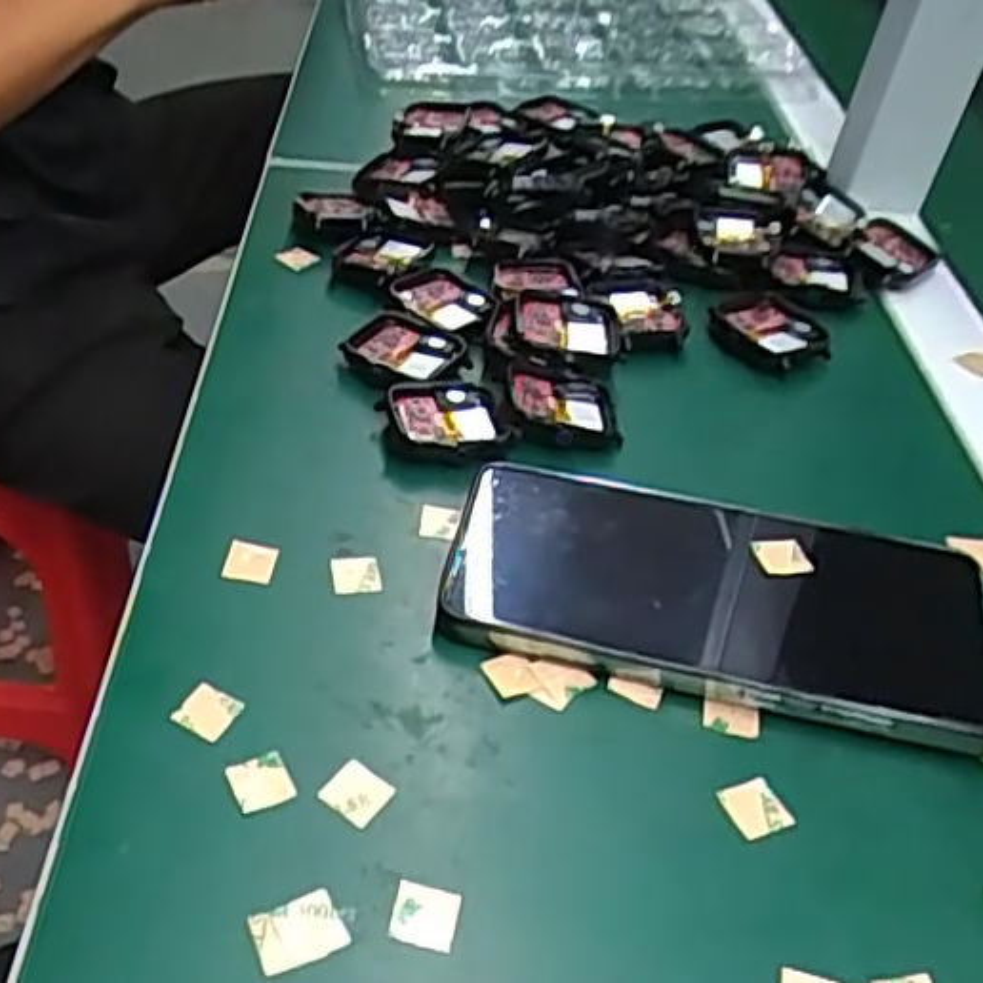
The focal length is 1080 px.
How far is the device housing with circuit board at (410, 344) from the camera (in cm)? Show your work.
Edge pixels: (341, 354), (462, 340)
Physical size ~ 5.0 cm
Apparent size = sqrt((462 - 341)**2 + (354 - 340)**2) = 122 px
Depth = focal length * physical size / apparent size = 1080 * 5.0 / 122 = 44.3 cm
